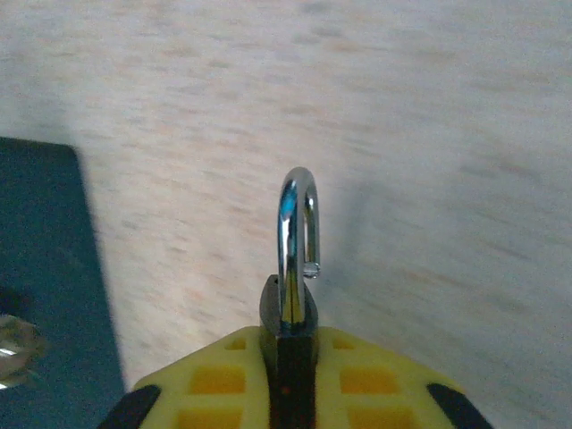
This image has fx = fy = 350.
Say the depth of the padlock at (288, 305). 7.3cm
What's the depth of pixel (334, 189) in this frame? 10.2cm
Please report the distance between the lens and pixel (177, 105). 13.2cm
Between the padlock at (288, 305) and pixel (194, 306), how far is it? 7.0cm
